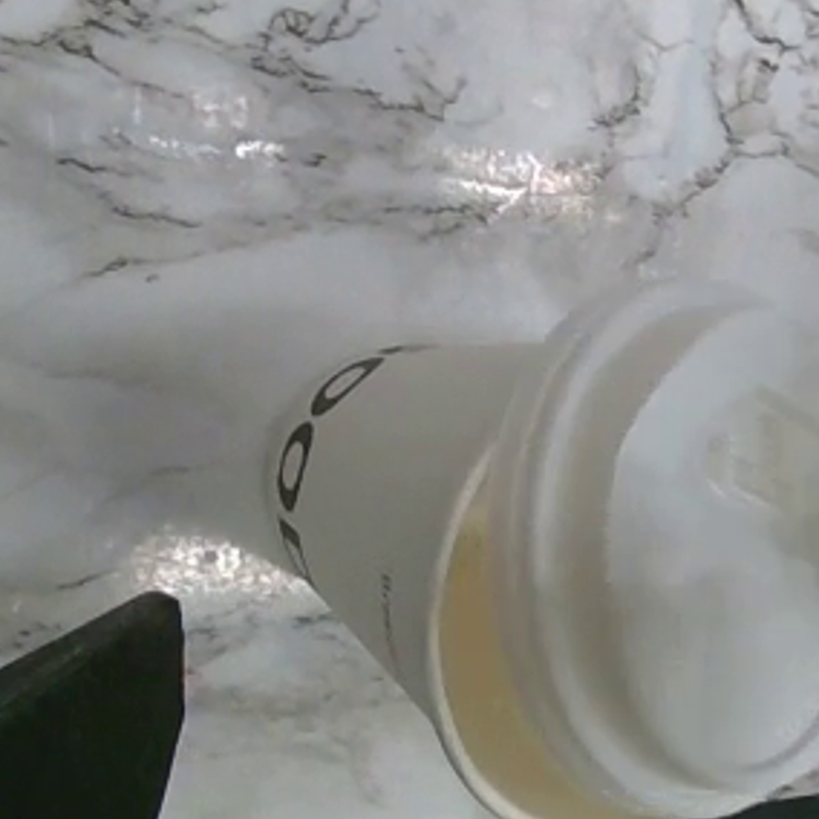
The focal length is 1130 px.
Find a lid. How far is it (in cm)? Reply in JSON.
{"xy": [676, 494], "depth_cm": 16.5}
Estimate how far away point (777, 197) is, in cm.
33.2
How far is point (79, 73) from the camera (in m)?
0.225
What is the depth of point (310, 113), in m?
0.252
